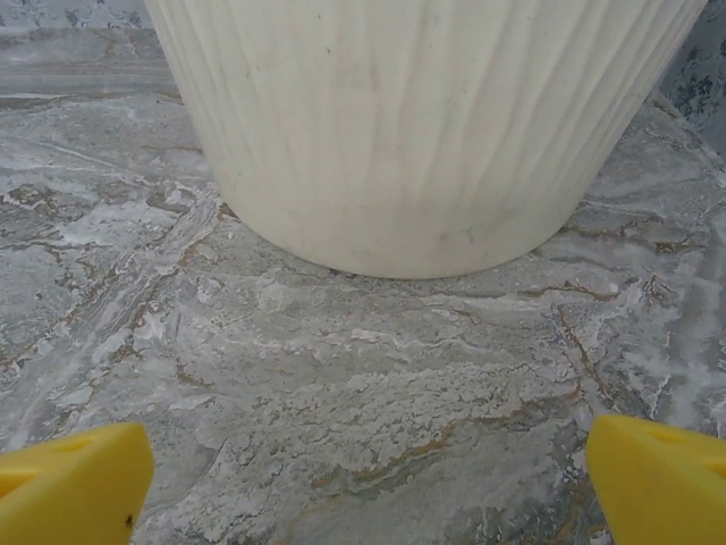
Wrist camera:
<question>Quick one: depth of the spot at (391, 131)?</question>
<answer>136 millimetres.</answer>
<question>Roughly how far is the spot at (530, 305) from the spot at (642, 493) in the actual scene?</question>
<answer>124 millimetres.</answer>
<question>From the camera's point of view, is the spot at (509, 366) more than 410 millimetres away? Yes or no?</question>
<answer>No.</answer>
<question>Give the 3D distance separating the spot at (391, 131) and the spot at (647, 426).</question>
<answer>101 millimetres.</answer>
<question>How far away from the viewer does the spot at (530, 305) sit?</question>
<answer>196 millimetres.</answer>
